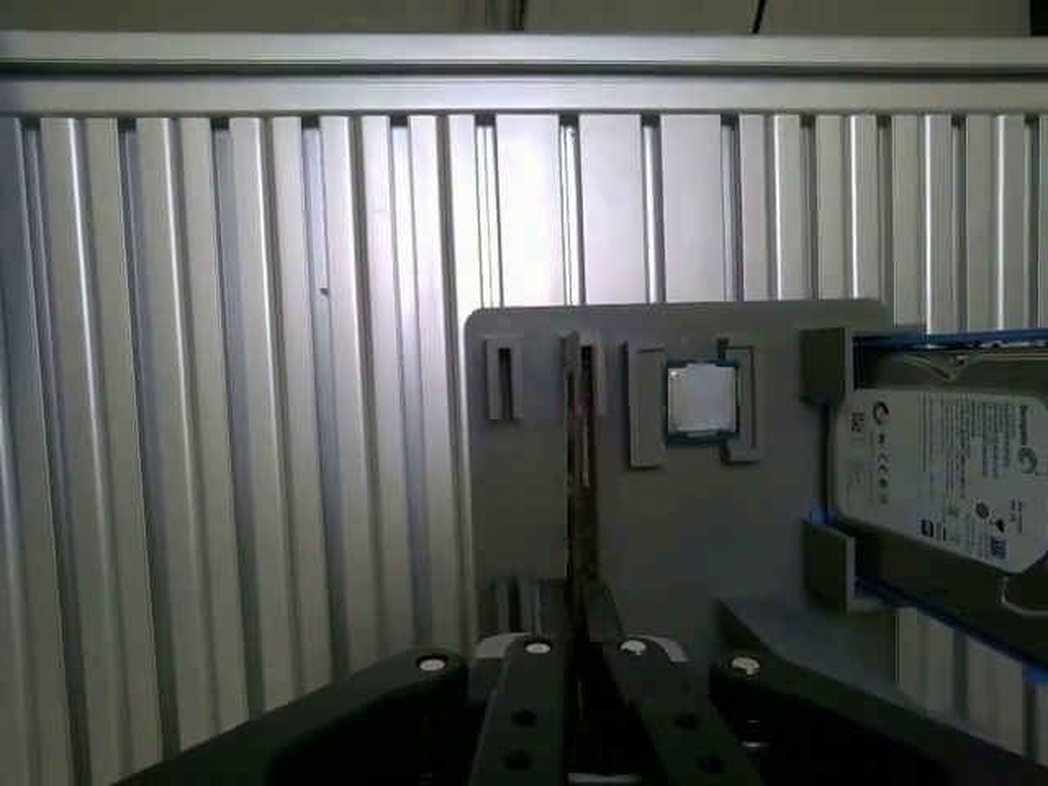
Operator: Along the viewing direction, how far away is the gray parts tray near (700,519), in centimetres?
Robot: The depth is 30.8 centimetres.
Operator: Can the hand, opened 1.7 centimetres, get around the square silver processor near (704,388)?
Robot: No
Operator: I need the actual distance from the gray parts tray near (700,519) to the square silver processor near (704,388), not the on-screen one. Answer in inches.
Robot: I get 2.5 inches.
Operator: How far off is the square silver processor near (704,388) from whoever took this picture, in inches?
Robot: It's roughly 11.6 inches from the lens.
